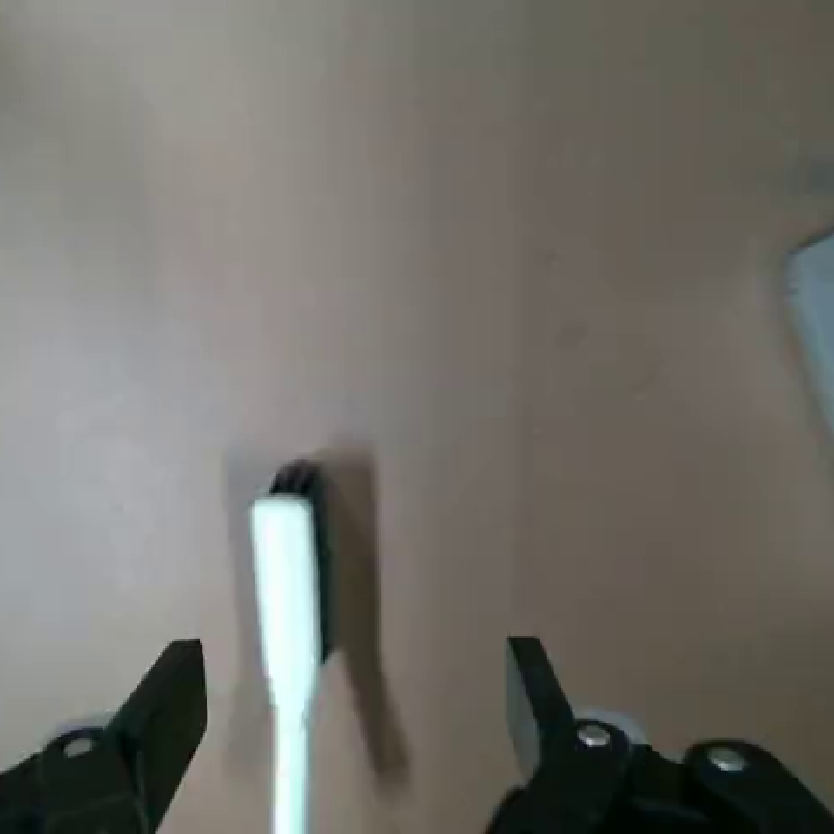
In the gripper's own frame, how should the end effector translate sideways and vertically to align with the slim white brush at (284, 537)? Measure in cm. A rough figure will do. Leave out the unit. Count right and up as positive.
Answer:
(-6, -5)
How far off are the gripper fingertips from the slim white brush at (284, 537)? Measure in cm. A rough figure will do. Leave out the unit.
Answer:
27
